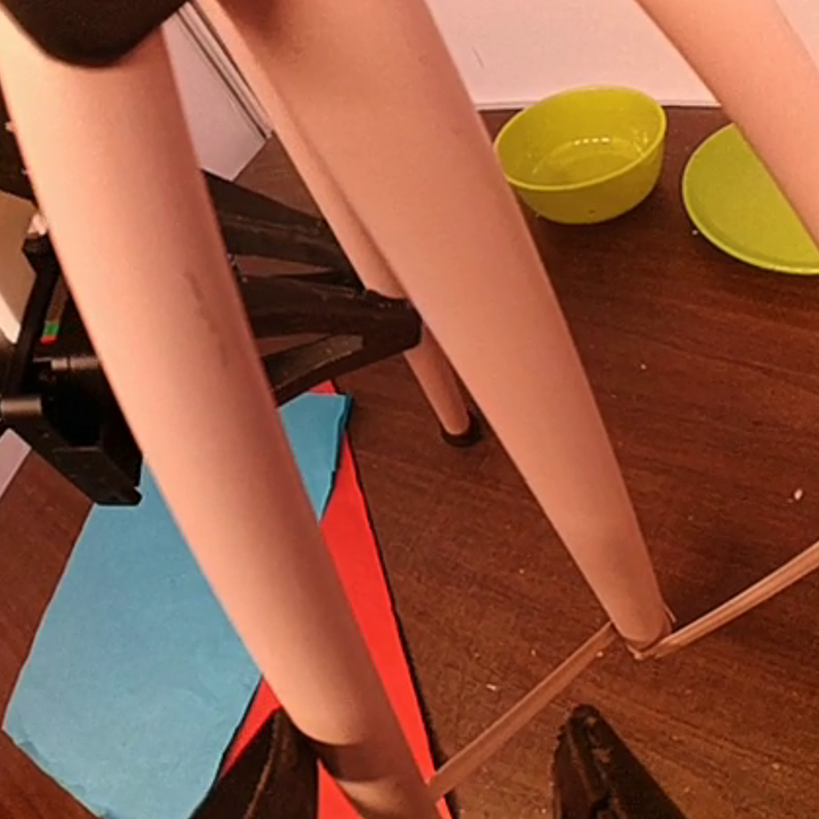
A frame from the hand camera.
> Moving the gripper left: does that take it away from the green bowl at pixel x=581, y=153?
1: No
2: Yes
2
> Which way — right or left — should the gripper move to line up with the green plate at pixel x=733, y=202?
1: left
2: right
2
